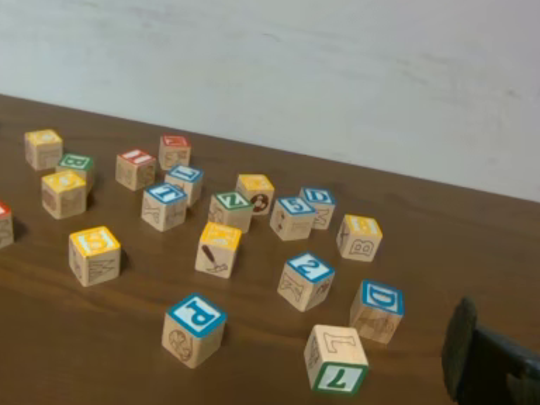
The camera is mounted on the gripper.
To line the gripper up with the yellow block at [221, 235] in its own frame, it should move 0.01 meters right and 0.11 meters down.
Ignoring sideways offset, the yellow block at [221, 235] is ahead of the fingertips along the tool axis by 0.26 meters.
